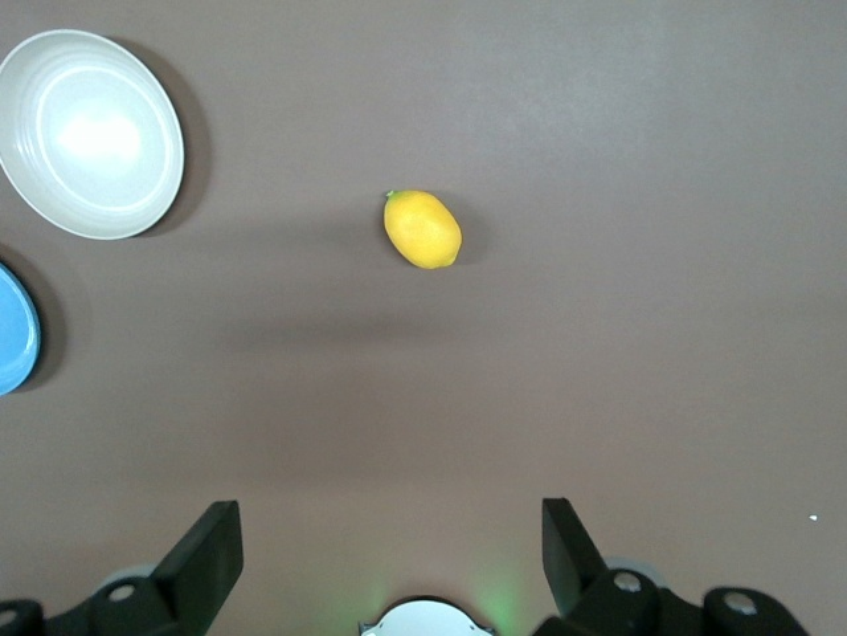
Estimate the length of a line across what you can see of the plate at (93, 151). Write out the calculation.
True span ≈ 20.3 cm
Edge pixels: (91, 33), (91, 237)
Apparent span = 237 - 33 = 204 px
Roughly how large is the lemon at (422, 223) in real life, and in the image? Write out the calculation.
True span ≈ 7.1 cm
Edge pixels: (422, 192), (422, 266)
Apparent span = 266 - 192 = 74 px
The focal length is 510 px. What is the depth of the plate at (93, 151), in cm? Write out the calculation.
Depth = focal length × true span / apparent span = 510 × 20.3 / 204 = 50.8 cm
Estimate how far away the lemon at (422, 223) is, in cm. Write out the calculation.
Depth = focal length × true span / apparent span = 510 × 7.1 / 74 = 48.9 cm
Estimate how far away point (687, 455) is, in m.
0.60
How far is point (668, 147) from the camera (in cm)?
50.1
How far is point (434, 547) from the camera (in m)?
0.66
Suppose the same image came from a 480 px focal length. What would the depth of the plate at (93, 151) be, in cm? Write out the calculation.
Depth = focal length × true span / apparent span = 480 × 20.3 / 204 = 47.8 cm
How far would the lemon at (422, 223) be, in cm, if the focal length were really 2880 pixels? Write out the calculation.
Depth = focal length × true span / apparent span = 2880 × 7.1 / 74 = 276.3 cm
